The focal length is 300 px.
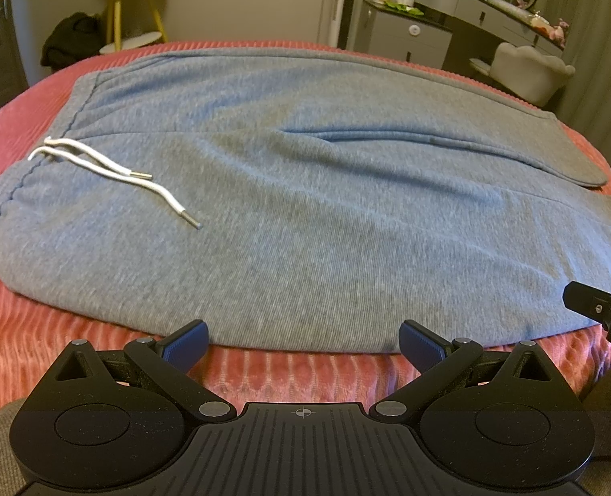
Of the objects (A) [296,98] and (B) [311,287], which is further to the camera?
(A) [296,98]

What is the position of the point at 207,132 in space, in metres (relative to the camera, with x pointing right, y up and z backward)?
(-0.097, 0.114, -0.271)

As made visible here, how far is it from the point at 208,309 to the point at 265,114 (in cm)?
21.7

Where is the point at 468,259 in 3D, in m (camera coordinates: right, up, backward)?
(0.127, -0.009, -0.211)

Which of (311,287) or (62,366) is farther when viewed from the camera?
(311,287)

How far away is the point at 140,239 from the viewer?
0.20 m

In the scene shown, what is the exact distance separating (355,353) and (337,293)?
0.04 metres

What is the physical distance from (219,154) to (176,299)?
0.466 ft

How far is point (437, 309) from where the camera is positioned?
0.18 meters

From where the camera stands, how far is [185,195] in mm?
225

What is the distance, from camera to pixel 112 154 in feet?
0.81

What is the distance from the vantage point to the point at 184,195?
22.4 centimetres

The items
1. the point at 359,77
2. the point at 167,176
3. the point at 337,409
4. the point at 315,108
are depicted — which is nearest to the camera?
the point at 337,409

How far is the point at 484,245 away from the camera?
0.23 metres

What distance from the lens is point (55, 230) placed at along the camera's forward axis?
0.612 feet

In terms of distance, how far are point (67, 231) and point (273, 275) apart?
176 millimetres

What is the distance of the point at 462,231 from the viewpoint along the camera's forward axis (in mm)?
236

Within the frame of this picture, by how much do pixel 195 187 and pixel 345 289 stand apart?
0.14 metres

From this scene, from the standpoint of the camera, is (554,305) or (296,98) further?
(296,98)

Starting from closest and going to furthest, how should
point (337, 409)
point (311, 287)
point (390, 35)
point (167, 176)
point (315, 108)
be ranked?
point (337, 409), point (311, 287), point (167, 176), point (315, 108), point (390, 35)

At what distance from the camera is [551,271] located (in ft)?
0.73

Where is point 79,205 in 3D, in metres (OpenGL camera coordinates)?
(-0.198, 0.038, -0.208)

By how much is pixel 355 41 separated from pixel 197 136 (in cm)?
153.0
